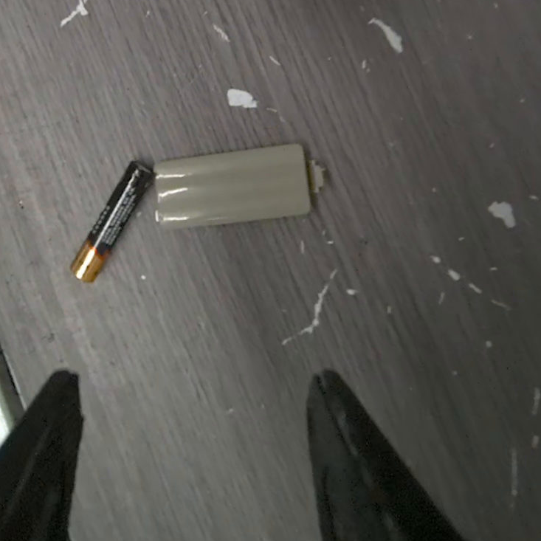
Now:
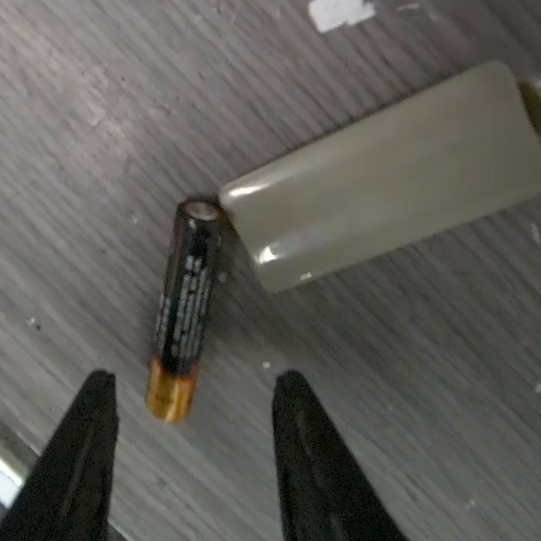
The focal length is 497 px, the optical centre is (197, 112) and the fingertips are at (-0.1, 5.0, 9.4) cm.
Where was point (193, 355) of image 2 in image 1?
[109, 243]
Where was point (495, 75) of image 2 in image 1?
[296, 150]
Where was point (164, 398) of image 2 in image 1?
[82, 262]
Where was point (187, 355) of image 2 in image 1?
[106, 242]
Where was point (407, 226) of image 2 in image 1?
[239, 211]
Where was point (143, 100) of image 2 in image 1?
[134, 103]
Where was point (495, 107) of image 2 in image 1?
[293, 165]
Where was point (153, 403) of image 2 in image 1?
[76, 265]
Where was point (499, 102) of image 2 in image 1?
[295, 163]
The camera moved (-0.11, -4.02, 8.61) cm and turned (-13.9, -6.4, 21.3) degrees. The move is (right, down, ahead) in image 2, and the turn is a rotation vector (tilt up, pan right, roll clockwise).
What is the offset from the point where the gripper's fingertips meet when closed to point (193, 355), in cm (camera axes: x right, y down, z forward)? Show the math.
Same point in image 1: (109, 243)
Lens distortion: small
Without the rotation = (109, 243) rotated by (13.9, 6.4, -21.3) degrees = (196, 133)
Disparity in y = 133 - 355 = -222 px
Pixels from centre = 133 - 112 = 21 px
Depth = (focal length * move down - pixels from centre * move ahead) / disparity = (497 * (-4.02) - 21 * 8.61) / (-222) = (-1997.94 - 180.81) / (-222) = -2178.75 / (-222) = 9.8 cm
Right of the camera ~ -0.1 cm
Down from the camera ~ 4.5 cm
From the fingertips = (right, down, depth) - fingertips = (-0.1, 4.5, 9.8) - (-0.1, 5.0, 9.4) = (0.0, -0.5, 0.4) cm
Would the fingertips close on that exact spot? maybe
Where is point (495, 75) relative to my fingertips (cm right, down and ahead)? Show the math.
Same point in image 1: (296, 150)
Lens distortion: small
Without the rotation = (296, 150) rotated by (13.9, 6.4, -21.3) degrees = (341, -21)
Disparity in x = 341 - 495 = -154 px
Pixels from centre = 341 - 197 = 144 px
Depth = (focal length * move right - pixels from centre * move ahead) / disparity = (497 * (-0.11) - 144 * 8.61) / (-154) = (-54.67 - 1239.84) / (-154) = -1294.51 / (-154) = 8.4 cm
Right of the camera = (x - centre x) * depth / focal length = (495 - 197) * 8.4 / 497 = 5.0 cm
Down from the camera = (y - centre y) * depth / focal length = (75 - 112) * 8.4 / 497 = -0.6 cm
From the fingertips = (right, down, depth) - fingertips = (5.0, -0.6, 8.4) - (-0.1, 5.0, 9.4) = (5.1, -5.6, -1.0) cm
Would the fingertips close on that exact spot? no
